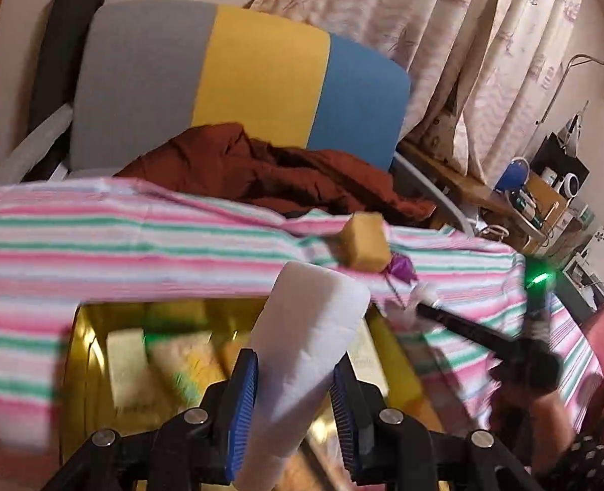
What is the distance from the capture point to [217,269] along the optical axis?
0.33 m

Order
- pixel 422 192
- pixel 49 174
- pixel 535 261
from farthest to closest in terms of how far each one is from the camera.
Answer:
pixel 422 192
pixel 49 174
pixel 535 261

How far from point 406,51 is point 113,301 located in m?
1.30

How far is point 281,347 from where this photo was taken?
11.1cm

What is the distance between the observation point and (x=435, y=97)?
3.960ft

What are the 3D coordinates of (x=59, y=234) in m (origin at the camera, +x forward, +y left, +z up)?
(0.289, 0.291, 0.021)

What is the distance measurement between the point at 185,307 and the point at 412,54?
1263mm

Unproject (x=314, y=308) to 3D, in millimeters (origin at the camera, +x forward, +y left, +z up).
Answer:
(109, -5, -23)

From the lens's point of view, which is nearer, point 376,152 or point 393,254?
point 393,254

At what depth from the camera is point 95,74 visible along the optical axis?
0.63 metres

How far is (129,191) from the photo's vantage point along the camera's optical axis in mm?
389

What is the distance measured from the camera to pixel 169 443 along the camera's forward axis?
0.06m

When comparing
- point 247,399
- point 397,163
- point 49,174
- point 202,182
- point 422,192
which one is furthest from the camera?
point 397,163

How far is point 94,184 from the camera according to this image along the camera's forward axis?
1.208ft

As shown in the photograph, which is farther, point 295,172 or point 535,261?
point 295,172

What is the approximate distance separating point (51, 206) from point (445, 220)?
0.99 metres

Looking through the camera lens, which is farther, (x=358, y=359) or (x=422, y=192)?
(x=422, y=192)

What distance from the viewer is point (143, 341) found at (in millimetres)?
207

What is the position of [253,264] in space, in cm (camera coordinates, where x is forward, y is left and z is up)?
(36.0, 5.8, -2.3)

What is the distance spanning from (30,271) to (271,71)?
82.1cm

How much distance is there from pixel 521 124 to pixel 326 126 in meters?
1.33

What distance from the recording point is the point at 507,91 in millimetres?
1195

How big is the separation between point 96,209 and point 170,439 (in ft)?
1.22
